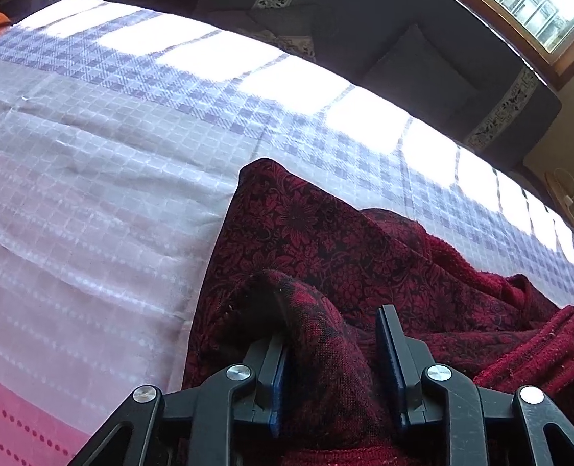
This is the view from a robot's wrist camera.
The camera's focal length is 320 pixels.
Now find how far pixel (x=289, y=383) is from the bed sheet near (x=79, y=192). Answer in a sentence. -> In the real scene, the bed sheet near (x=79, y=192) and pixel (x=289, y=383) are separated by 17.6 cm, point to point.
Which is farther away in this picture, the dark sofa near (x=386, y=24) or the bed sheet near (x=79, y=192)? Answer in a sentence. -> When the dark sofa near (x=386, y=24) and the bed sheet near (x=79, y=192) are compared by camera distance, the farther is the dark sofa.
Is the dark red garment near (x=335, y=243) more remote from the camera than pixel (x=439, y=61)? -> No
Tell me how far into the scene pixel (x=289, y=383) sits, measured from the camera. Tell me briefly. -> The photo places pixel (x=289, y=383) at a depth of 8.8 cm.
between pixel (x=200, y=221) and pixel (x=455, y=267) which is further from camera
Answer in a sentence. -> Comparing how far pixel (x=200, y=221) and pixel (x=455, y=267) are from the camera, the farther is pixel (x=455, y=267).
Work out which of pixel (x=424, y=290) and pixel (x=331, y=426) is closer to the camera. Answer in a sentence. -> Out of pixel (x=424, y=290) and pixel (x=331, y=426), closest to the camera is pixel (x=331, y=426).
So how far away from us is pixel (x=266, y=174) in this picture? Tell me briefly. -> Measured from the camera, pixel (x=266, y=174) is 17.9 cm away.
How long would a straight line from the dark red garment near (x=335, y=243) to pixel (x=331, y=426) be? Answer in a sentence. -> A straight line from the dark red garment near (x=335, y=243) to pixel (x=331, y=426) would be 11.6 cm long.
